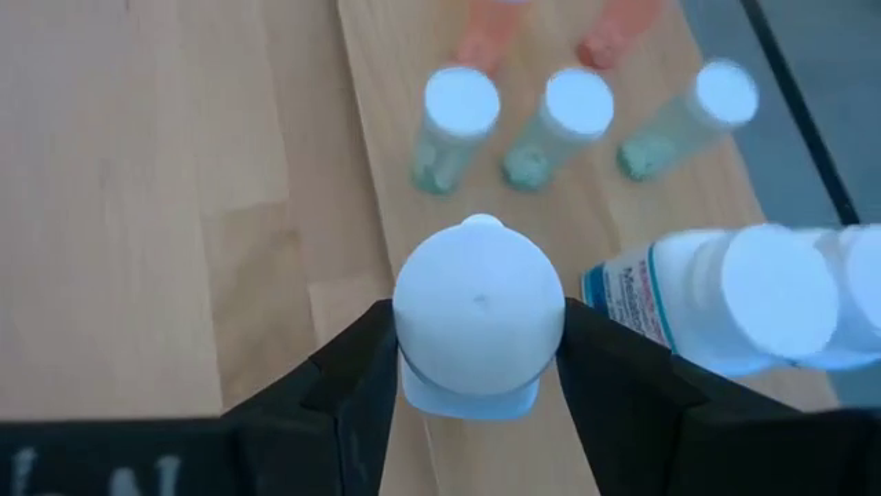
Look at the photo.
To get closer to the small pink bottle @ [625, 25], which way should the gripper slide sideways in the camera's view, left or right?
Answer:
right
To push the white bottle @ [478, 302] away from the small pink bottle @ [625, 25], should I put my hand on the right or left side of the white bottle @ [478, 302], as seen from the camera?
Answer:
right
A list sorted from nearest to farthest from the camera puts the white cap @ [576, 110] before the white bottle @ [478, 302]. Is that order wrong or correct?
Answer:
wrong
